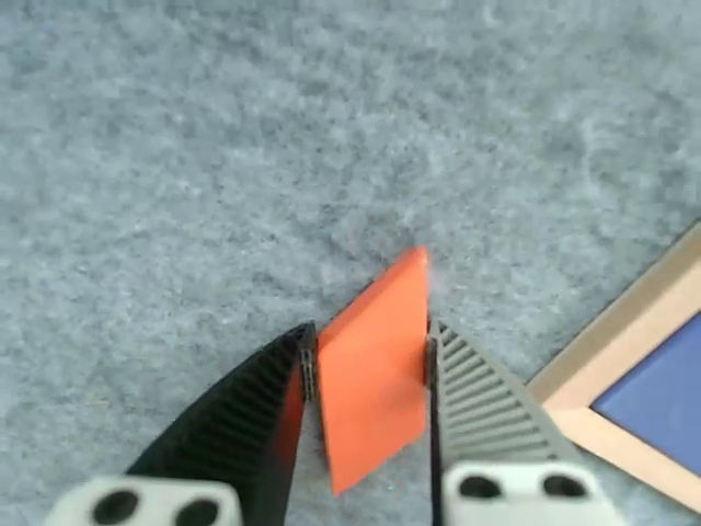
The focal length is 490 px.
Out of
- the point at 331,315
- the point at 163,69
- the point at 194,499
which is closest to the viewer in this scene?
the point at 194,499

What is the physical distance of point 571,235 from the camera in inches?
4.16

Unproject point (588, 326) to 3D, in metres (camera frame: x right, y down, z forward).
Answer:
(0.056, 0.014, 0.116)

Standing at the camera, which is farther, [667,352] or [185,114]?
[667,352]

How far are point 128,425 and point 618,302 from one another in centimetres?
12.5

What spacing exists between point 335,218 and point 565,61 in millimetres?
52

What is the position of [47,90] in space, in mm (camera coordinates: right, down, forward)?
(-58, -33, 94)

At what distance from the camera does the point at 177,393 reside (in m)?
0.125

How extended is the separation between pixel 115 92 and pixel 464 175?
0.229ft

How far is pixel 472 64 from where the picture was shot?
3.59 inches

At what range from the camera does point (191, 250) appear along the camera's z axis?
0.354 ft

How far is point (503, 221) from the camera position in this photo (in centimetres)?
10.5

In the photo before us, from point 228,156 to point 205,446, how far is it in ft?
0.180

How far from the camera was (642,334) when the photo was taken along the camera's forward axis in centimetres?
11.6

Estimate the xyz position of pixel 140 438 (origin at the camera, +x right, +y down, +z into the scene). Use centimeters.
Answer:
(-5.6, 4.7, 13.3)

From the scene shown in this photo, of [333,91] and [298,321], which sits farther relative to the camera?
[298,321]

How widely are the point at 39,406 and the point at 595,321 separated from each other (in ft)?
0.459

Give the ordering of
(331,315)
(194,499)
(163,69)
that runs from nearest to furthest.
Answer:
(194,499)
(163,69)
(331,315)

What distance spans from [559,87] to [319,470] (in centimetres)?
11.1

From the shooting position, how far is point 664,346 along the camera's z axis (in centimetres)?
11.6

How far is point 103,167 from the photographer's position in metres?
0.100

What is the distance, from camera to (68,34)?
0.090 metres
